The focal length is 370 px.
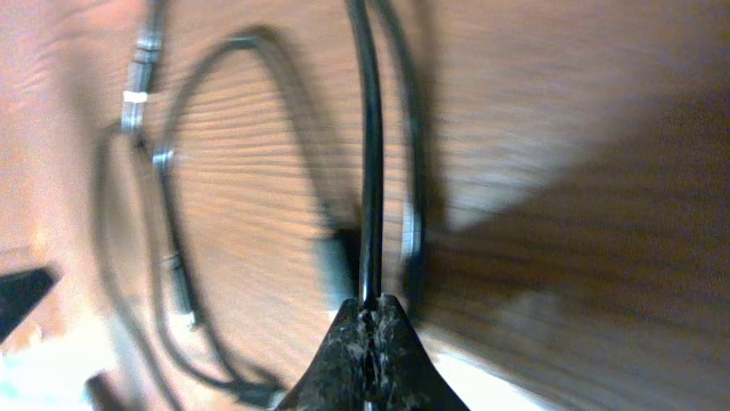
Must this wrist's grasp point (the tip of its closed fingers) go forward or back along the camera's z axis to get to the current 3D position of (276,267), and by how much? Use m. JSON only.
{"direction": "forward", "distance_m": 0.045}

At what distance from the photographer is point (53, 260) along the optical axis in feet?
1.94

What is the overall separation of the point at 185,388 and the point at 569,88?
0.29 meters

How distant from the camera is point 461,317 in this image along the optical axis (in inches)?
3.49

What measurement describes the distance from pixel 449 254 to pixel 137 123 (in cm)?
19.9

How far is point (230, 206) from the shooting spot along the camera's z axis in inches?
6.06

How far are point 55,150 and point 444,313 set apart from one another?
46.5 centimetres

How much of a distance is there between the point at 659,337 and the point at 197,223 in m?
0.18

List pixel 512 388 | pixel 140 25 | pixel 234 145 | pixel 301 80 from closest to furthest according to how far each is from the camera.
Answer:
1. pixel 512 388
2. pixel 301 80
3. pixel 234 145
4. pixel 140 25

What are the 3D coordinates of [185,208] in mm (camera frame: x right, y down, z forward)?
(-89, 2, 187)

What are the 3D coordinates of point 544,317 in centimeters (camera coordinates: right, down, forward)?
(3.7, 2.3, 7.5)

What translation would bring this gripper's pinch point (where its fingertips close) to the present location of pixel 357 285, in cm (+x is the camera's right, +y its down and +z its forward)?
(-0.1, -1.1, 1.3)

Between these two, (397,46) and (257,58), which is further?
(257,58)

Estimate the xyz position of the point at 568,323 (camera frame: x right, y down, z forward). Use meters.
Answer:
(0.041, 0.023, 0.072)

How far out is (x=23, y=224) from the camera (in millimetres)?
718

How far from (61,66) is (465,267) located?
368 millimetres

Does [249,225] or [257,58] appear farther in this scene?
[249,225]

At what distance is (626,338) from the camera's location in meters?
0.07

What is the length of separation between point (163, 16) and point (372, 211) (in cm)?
14.0

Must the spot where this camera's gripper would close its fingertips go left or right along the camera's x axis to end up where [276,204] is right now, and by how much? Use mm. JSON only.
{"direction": "left", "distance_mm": 30}

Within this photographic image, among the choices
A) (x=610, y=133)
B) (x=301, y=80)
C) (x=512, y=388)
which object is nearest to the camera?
(x=610, y=133)

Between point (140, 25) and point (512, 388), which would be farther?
point (140, 25)

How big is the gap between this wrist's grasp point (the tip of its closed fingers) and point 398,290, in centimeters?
1.6

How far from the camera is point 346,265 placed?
0.11m

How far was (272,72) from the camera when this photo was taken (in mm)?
118

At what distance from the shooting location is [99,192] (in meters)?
0.30

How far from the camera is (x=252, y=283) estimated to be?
0.15m
